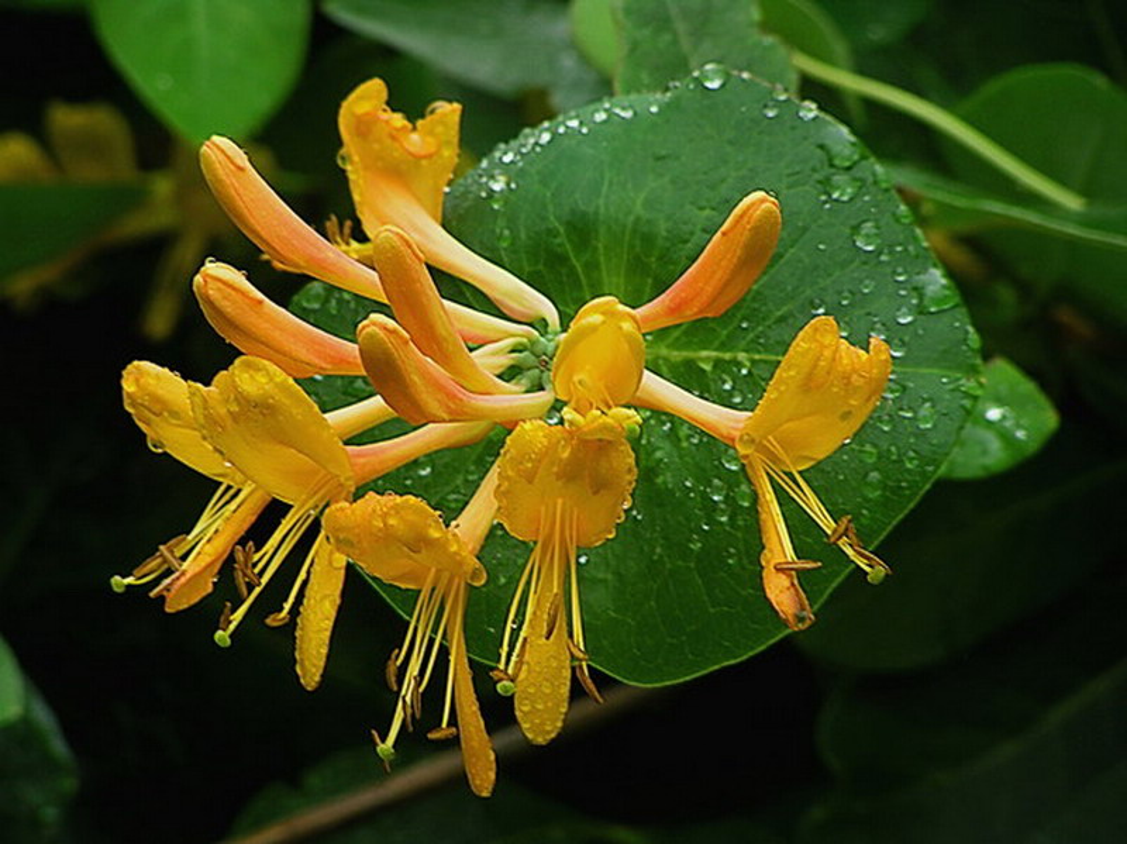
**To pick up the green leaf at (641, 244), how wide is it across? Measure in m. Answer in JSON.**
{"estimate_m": 0.047}

